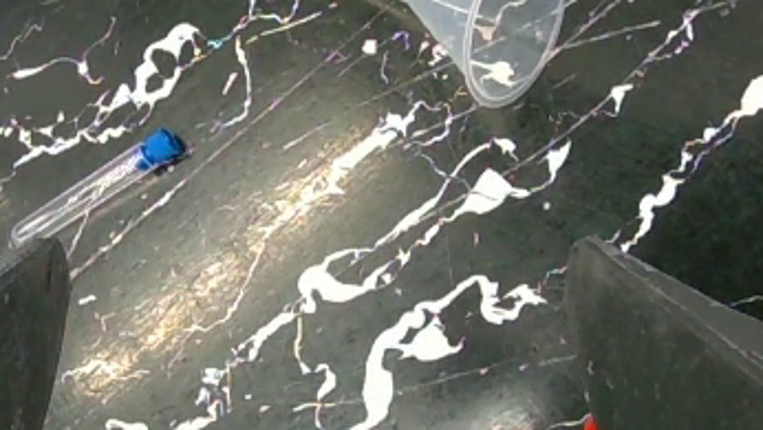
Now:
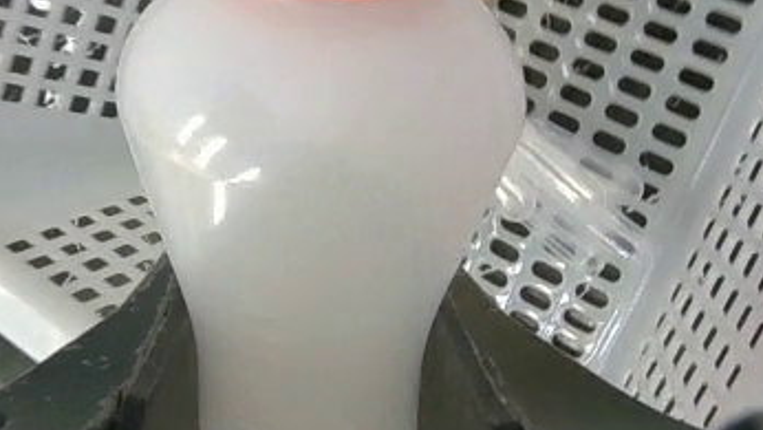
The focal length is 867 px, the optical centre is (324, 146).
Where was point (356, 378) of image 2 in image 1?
out of view
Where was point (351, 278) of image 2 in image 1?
out of view
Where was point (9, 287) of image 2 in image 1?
out of view
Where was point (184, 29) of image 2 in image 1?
out of view
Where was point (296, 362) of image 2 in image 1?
out of view
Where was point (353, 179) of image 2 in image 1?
out of view
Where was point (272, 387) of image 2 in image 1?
out of view
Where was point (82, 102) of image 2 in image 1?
out of view
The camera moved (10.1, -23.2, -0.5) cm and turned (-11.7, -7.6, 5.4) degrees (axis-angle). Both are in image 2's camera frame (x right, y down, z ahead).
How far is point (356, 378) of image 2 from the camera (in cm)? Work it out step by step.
Match in image 1: out of view, so can't triangulate
Estimated depth: about 11.1 cm
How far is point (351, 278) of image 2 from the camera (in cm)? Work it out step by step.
Match in image 1: out of view, so can't triangulate
Estimated depth: about 10.0 cm
